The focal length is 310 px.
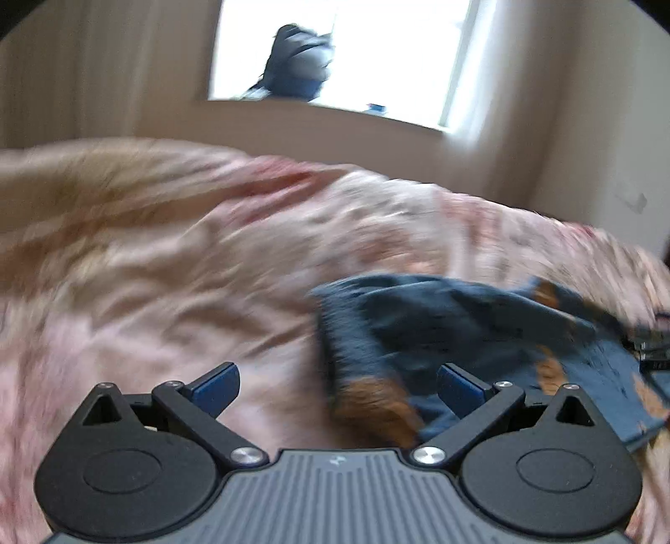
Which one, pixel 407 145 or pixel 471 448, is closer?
pixel 471 448

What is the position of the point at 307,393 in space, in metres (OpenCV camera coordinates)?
(-0.018, 0.063, 0.177)

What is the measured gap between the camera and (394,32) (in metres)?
1.65

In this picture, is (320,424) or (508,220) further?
(508,220)

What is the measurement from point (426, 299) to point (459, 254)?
147 millimetres

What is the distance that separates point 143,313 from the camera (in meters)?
0.18

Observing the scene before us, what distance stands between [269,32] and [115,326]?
1928 millimetres

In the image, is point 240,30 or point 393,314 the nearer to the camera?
point 393,314

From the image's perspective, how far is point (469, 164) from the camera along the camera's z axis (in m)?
1.48

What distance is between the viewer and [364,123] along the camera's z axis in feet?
4.61

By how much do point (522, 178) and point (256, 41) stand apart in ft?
5.76

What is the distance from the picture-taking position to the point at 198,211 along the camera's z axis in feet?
0.88

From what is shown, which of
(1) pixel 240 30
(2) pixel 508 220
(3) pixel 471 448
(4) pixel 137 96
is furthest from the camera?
(1) pixel 240 30

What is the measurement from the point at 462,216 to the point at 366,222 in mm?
164

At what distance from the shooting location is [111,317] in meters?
0.17

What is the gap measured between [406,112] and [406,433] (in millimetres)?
2337

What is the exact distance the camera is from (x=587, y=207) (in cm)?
117.4

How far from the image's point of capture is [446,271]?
299mm

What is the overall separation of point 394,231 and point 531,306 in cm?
15.8

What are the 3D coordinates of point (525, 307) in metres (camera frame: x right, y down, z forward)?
(0.164, 0.018, 0.238)

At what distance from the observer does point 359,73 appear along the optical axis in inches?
72.01

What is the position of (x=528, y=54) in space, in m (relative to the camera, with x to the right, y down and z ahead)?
(1.015, -1.248, 1.070)

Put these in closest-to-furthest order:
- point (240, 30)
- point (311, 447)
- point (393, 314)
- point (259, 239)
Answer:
point (311, 447)
point (393, 314)
point (259, 239)
point (240, 30)
